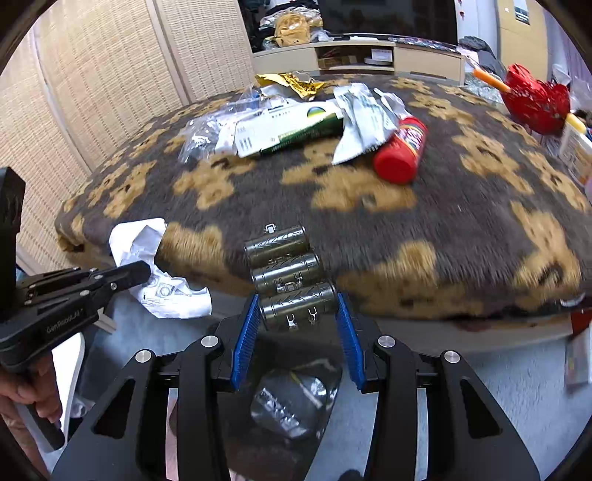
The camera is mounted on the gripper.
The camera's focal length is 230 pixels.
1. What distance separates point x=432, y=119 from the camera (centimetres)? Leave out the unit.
23.4
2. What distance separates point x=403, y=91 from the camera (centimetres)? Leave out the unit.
32.3
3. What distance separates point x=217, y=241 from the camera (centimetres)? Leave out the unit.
17.0
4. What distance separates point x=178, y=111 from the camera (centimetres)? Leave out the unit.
54.5
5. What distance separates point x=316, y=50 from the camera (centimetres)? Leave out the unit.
109.8
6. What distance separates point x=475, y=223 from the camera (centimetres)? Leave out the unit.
12.8
